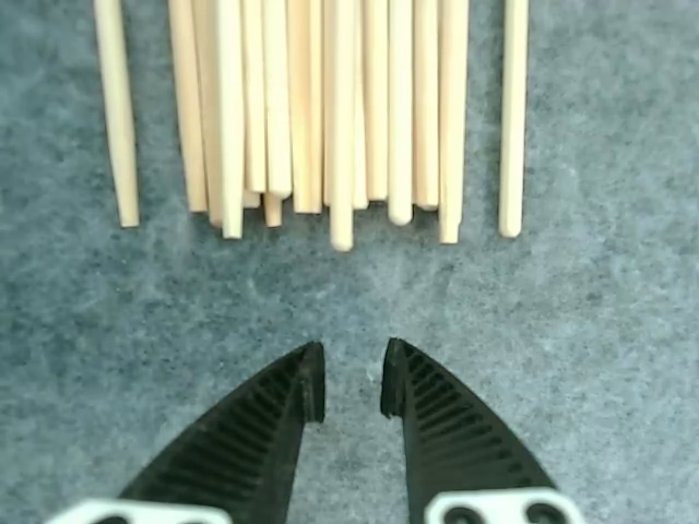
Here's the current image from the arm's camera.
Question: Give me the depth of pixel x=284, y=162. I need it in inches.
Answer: ~4.6 inches.

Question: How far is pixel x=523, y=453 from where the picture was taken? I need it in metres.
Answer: ~0.087 metres.

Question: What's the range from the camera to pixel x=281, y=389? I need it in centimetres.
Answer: ~10.4 centimetres.

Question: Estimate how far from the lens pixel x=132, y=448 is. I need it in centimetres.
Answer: ~12.4 centimetres.

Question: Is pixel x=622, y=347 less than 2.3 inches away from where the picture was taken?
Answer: No.

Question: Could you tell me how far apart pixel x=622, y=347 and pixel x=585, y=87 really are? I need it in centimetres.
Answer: ~7.2 centimetres.

